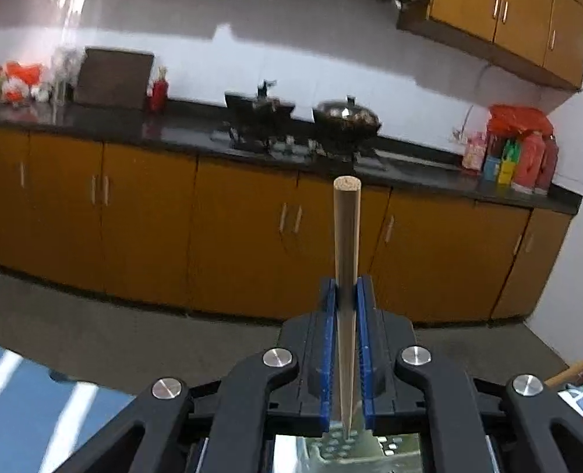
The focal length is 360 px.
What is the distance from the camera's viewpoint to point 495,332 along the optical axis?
1.787 metres

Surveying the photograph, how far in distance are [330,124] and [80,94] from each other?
1328 millimetres

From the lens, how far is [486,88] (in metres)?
1.816

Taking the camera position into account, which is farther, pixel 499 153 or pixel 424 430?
pixel 499 153

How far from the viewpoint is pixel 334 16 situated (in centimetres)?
160.1

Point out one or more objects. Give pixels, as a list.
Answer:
- wooden chopstick (346,249)

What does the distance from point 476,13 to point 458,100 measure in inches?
23.94

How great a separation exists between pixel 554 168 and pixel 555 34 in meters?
0.822

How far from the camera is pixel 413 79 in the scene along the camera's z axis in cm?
177.0

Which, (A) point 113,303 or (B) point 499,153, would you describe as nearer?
(A) point 113,303

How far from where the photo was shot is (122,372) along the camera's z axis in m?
1.164

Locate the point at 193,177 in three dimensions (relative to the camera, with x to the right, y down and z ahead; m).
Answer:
(-0.367, -0.210, 1.295)

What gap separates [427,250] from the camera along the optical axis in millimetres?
1539

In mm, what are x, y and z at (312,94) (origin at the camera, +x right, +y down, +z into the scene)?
(96, -730, 1757)

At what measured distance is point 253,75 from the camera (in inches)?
66.51

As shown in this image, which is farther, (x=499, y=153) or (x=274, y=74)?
(x=499, y=153)

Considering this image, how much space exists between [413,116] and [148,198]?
4.759 feet

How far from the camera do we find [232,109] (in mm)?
1454
